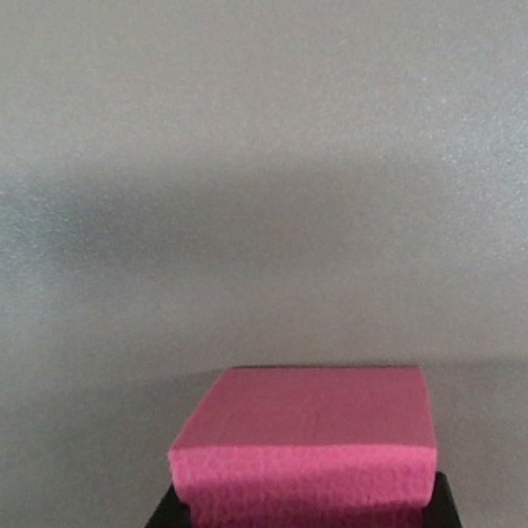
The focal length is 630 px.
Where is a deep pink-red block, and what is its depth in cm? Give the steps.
Position in the image: (303, 468)
Opposite edges: (193, 514), (419, 514)
Size in pixels = 419 - 193 = 226 px
Physical size ≈ 5.1 cm
Distance = focal length * physical size / size in pixels = 630 * 5.1 / 226 = 14.2 cm
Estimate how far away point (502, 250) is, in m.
0.188
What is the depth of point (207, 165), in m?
0.188
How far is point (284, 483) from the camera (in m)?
0.140
